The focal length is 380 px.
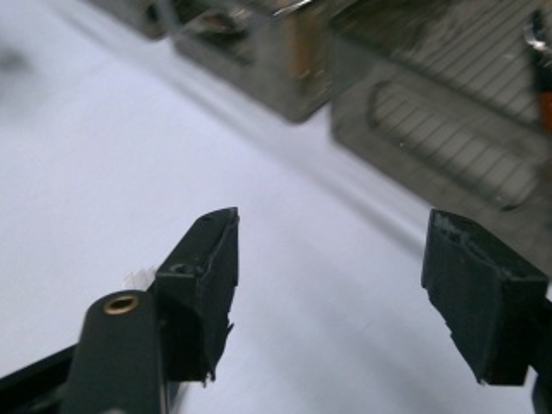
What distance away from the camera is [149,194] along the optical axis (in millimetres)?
234

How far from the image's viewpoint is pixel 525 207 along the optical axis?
0.15 meters

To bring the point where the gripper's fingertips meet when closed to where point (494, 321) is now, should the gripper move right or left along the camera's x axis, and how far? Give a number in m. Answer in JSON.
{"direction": "right", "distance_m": 0.027}

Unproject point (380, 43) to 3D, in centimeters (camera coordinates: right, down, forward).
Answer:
(6.2, -9.7, 21.9)

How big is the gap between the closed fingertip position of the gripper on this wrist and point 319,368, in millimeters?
84

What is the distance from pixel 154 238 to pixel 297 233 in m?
0.08

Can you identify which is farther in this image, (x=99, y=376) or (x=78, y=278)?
(x=78, y=278)

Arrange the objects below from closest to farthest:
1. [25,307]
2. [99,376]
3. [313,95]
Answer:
[99,376], [25,307], [313,95]

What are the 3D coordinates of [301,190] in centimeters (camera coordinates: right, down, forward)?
(1.5, -1.0, 22.1)

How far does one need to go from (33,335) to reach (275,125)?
0.18 m

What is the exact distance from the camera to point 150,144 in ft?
0.85

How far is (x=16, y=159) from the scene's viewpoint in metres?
0.27

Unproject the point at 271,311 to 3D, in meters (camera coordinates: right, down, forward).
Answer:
(-0.002, 0.051, 0.182)

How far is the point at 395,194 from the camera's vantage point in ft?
0.69

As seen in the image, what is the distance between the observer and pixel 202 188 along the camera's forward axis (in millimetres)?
231

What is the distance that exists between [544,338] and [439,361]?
0.351ft

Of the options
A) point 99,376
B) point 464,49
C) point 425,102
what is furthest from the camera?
point 464,49

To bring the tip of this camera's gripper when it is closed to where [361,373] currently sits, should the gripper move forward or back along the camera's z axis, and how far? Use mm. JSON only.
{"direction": "forward", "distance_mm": 50}

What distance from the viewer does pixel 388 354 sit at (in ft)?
0.54

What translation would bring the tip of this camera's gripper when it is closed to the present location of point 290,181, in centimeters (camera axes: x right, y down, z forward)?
(-0.6, -2.2, 11.4)

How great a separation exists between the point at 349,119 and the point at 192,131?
11.1 centimetres

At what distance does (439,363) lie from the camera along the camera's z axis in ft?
0.53

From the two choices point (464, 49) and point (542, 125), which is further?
point (464, 49)

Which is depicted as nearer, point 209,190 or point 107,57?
point 209,190

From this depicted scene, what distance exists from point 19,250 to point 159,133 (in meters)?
0.11

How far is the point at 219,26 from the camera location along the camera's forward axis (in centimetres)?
24.5

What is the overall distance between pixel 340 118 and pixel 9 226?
209 millimetres
